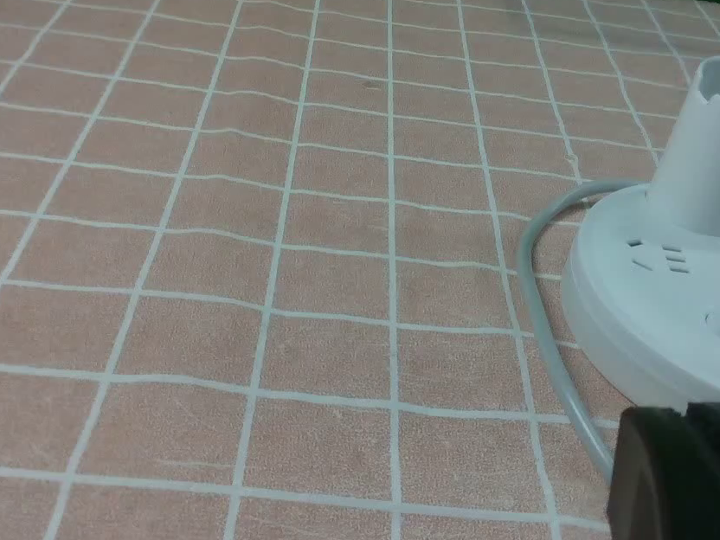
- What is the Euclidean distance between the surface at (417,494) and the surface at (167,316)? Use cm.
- about 11.7 centimeters
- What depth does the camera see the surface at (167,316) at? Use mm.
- about 299 millimeters
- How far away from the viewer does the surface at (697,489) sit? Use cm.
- about 8.8 centimeters
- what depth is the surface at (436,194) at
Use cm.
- about 37.9 centimeters
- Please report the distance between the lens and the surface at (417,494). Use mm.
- about 249 millimeters
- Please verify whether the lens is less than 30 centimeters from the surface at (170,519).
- yes
